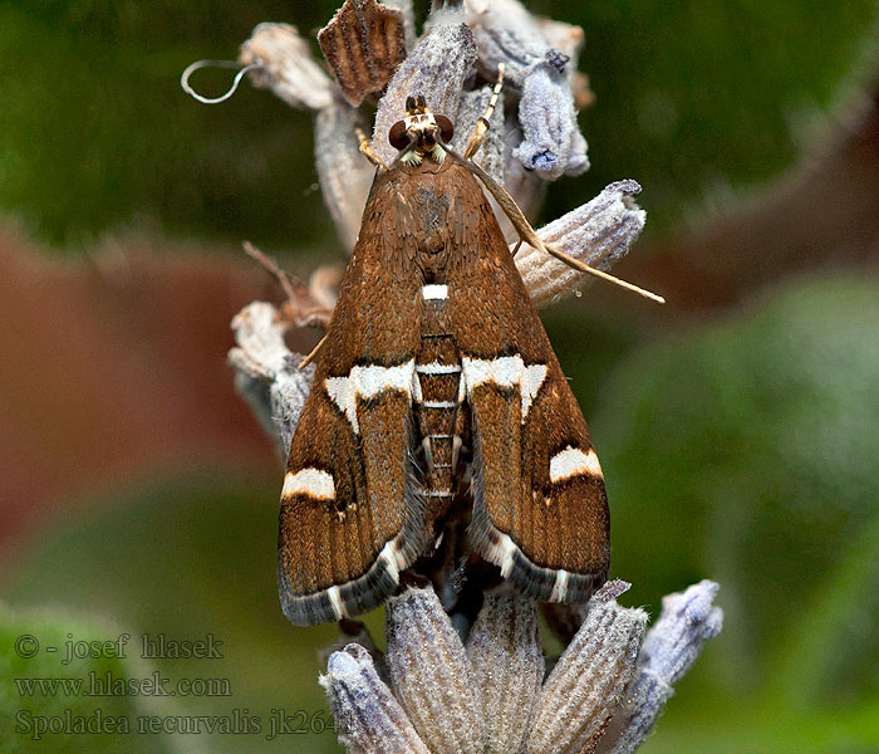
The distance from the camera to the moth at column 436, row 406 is 39 mm.
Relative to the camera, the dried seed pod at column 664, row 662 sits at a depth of 39 mm.
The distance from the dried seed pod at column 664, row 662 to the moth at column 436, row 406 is 8 mm.
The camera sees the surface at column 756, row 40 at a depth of 49 mm.
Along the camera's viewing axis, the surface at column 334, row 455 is 39 mm out.
